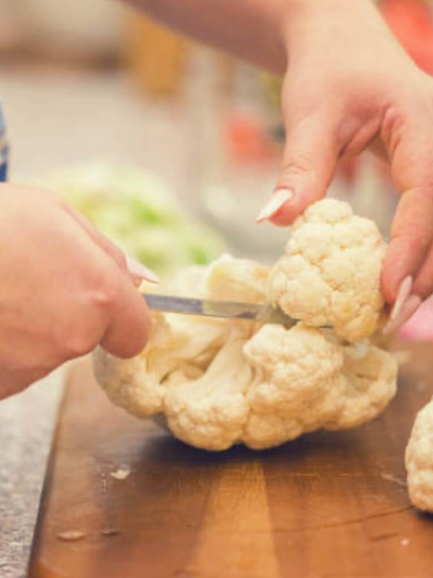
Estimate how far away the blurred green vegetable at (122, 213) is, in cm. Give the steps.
Edge pixels: (40, 180), (225, 250)
True span ≈ 17.5 cm
Apparent span = sqrt((225 - 40)^2 + (250 - 180)^2) = 198 px
Focal length ≈ 1710 px
Depth = focal length * true span / apparent span = 1710 * 17.5 / 198 = 151.1 cm
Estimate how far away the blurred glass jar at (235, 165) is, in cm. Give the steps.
Edge pixels: (230, 57), (239, 253)
True span ≈ 20.3 cm
Apparent span = sqrt((239 - 230)^2 + (253 - 57)^2) = 196 px
Depth = focal length * true span / apparent span = 1710 * 20.3 / 196 = 177.1 cm
